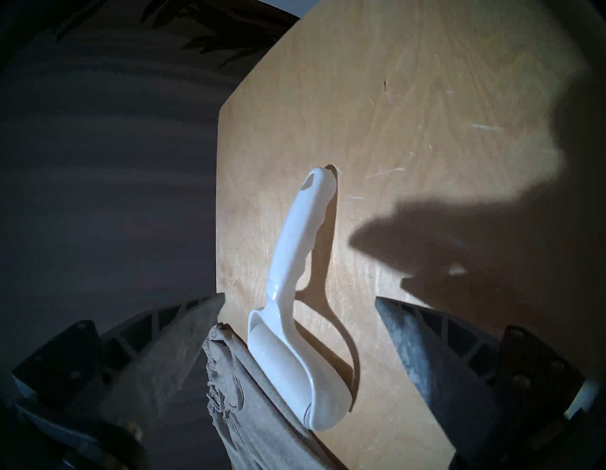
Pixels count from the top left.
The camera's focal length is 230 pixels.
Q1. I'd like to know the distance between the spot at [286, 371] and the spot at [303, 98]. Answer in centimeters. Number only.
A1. 23.8

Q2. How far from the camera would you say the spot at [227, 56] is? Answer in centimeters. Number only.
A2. 93.7

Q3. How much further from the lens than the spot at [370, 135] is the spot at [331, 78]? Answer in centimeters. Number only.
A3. 2.8

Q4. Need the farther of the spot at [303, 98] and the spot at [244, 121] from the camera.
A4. spot at [244, 121]

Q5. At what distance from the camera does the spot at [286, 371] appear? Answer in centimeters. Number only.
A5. 17.5

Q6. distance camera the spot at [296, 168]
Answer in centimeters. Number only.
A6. 22.2

